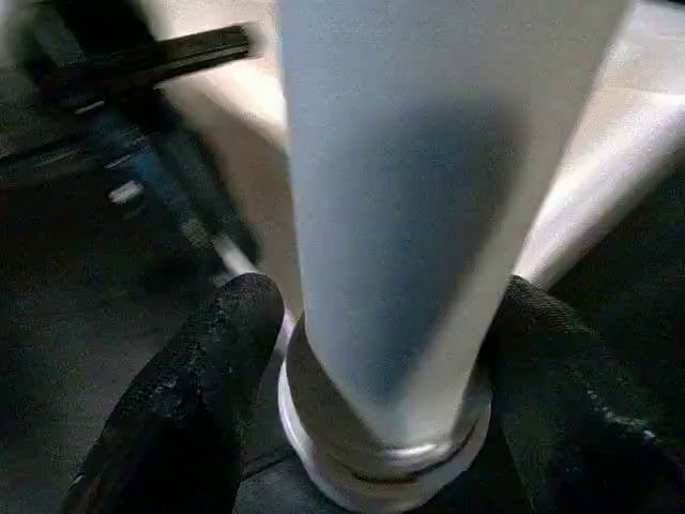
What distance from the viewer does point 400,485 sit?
0.294 ft

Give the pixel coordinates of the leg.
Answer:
(417, 162)
